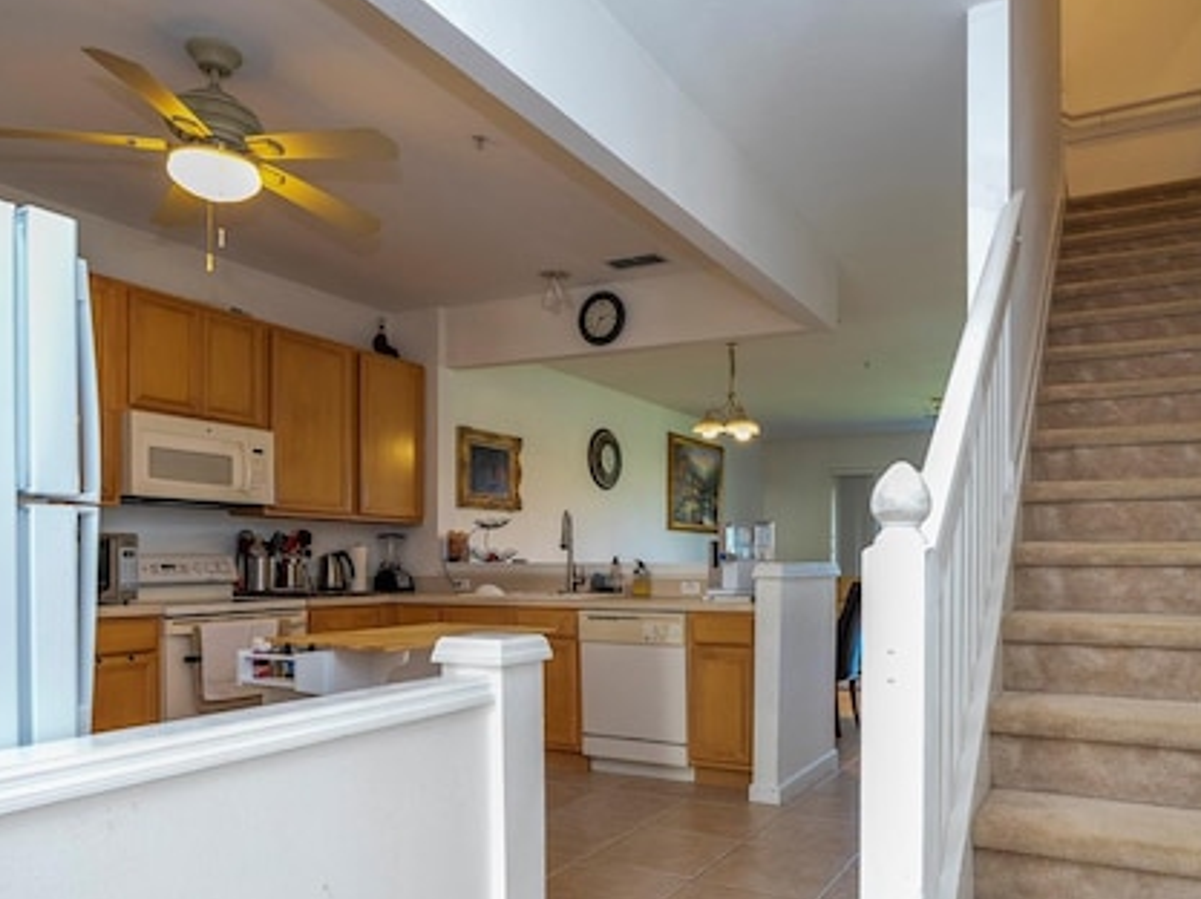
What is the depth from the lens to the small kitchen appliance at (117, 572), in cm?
378.7
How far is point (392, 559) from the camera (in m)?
5.25
